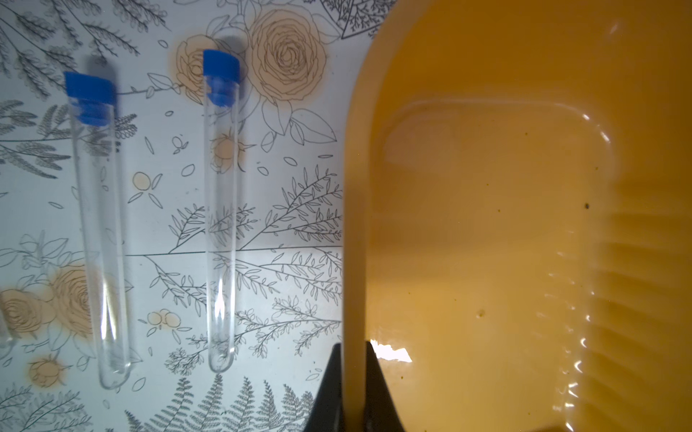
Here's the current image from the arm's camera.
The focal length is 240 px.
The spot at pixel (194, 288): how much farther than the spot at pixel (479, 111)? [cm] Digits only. 2.3
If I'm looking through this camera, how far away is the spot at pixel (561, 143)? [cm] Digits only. 12.7
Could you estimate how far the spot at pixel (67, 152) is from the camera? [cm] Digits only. 12.9
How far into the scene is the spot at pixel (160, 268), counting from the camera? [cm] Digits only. 14.3
